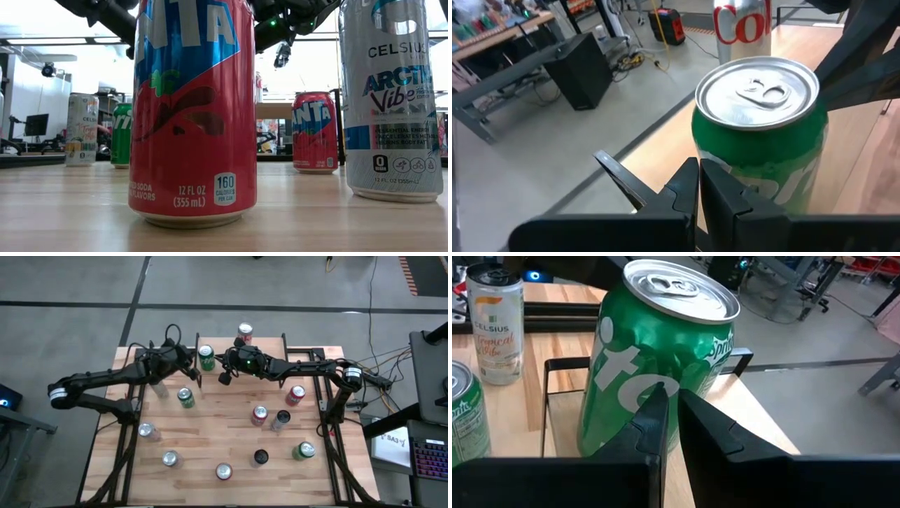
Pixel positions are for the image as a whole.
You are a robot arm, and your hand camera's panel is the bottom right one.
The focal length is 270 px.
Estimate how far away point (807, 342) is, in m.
2.823
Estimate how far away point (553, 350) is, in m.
0.461
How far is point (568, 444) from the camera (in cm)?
18.2
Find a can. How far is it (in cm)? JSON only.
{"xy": [655, 359], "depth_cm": 11.5}
